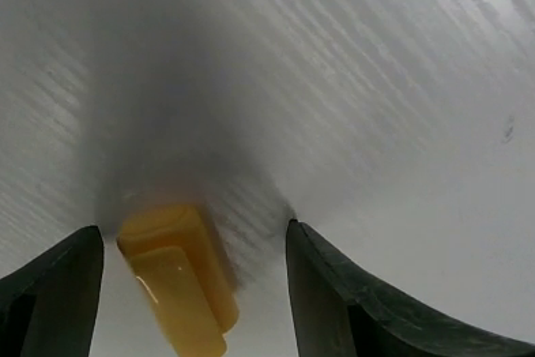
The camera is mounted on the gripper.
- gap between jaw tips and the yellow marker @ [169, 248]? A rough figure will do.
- Around 1 cm to the yellow marker @ [169, 248].
